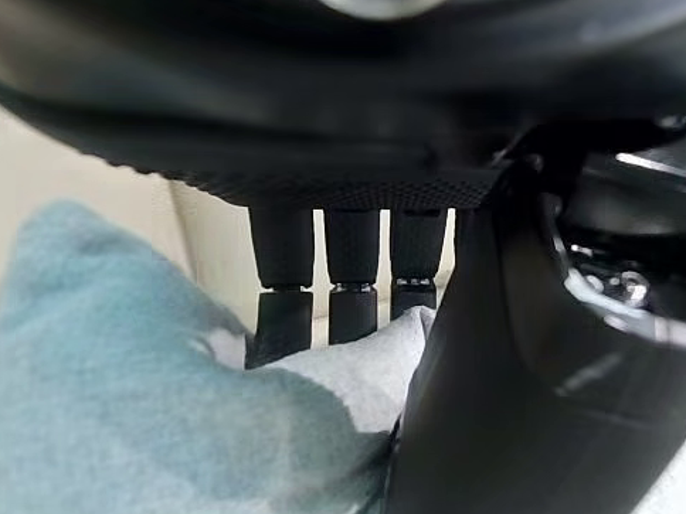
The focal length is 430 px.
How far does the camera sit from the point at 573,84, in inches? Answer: Estimated at 1.9 inches.
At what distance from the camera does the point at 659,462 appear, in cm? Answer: That's 6.1 centimeters.
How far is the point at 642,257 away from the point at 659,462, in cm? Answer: About 3.2 centimeters, straight-line.
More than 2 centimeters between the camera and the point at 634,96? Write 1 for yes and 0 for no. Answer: 1
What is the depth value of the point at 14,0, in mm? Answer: About 47 millimeters.
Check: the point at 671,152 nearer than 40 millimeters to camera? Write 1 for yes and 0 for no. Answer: 0
